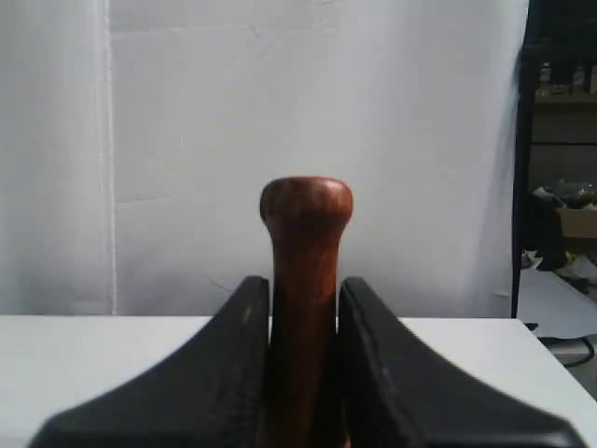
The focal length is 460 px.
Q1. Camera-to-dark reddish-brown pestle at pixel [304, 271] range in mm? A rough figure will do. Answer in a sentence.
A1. The dark reddish-brown pestle at pixel [304, 271] appears at a camera distance of 109mm.

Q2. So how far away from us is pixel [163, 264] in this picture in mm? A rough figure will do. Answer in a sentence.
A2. The distance between the lens and pixel [163, 264] is 739mm.

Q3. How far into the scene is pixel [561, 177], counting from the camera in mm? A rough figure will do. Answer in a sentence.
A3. The distance between the lens and pixel [561, 177] is 3432mm.

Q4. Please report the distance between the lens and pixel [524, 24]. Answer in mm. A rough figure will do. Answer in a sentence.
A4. In camera coordinates, pixel [524, 24] has a depth of 645mm.

